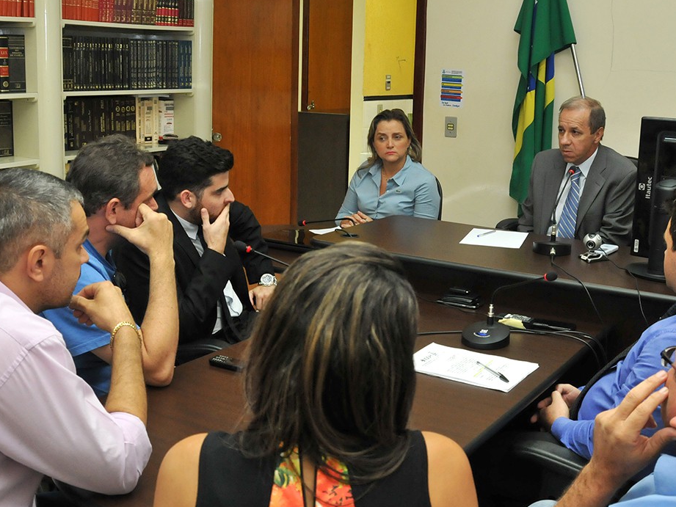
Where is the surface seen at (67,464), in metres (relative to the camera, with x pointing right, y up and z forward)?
(-0.45, -0.35, 1.43)

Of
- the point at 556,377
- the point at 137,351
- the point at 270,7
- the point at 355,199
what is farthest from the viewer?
the point at 270,7

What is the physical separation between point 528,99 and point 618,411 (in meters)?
3.45

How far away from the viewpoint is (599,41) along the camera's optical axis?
4.44 meters

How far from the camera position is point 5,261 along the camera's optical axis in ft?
5.03

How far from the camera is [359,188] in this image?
4.12m

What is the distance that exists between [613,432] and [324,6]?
6.85 meters

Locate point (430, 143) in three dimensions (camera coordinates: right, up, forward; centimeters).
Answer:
(57, 68, 513)

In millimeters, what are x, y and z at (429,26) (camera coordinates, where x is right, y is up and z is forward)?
(557, 1380, 5004)

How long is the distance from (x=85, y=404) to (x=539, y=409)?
46.8 inches

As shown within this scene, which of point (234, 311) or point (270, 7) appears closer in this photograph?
point (234, 311)

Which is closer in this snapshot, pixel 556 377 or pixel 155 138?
pixel 556 377

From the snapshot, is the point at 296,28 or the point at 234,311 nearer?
the point at 234,311

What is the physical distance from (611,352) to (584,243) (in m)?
0.50

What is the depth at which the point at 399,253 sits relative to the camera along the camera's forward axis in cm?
283

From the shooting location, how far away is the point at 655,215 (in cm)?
262

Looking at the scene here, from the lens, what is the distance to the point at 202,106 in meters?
4.62

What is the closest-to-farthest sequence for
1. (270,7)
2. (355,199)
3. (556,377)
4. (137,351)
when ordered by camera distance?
(137,351)
(556,377)
(355,199)
(270,7)

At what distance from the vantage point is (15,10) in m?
3.68

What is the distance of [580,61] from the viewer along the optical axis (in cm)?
451

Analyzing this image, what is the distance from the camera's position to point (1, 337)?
1.38m

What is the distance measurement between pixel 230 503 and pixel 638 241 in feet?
6.86

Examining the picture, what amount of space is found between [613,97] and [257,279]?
7.85 feet
